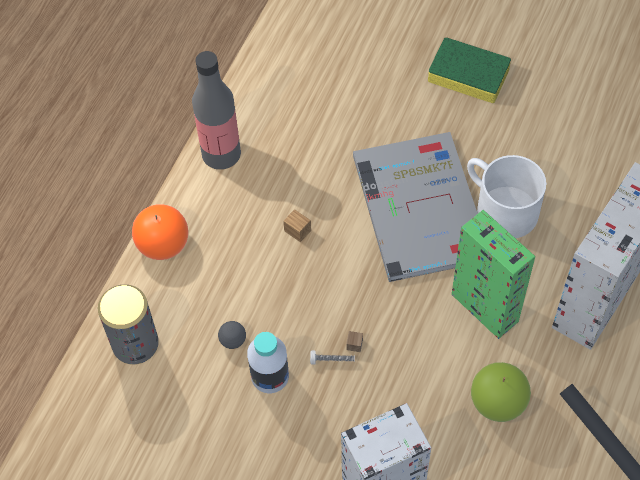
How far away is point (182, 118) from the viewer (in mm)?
2923

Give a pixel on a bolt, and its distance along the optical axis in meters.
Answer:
(329, 357), 1.770 meters

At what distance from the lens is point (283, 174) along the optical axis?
6.354 feet

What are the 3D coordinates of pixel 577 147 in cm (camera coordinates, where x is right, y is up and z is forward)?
(39.2, 14.1, 194.9)

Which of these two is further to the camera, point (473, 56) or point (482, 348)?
point (473, 56)

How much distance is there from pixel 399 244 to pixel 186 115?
46.76 inches

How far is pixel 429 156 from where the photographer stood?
1929 millimetres

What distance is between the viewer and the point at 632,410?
68.34 inches

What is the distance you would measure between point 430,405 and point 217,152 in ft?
1.616

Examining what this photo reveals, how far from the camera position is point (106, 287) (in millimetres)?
1847

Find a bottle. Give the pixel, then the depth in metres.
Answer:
(268,363), 1.689 metres

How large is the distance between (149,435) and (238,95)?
574mm

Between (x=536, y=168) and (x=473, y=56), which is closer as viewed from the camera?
(x=536, y=168)

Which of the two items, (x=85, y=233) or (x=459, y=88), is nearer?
(x=459, y=88)

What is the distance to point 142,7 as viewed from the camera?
3.088m

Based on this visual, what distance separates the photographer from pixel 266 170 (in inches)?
76.41

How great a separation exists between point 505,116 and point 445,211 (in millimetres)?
206

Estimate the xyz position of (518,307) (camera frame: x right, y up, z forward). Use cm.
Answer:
(27.1, -9.2, 175.1)

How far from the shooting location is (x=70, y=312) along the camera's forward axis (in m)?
2.683
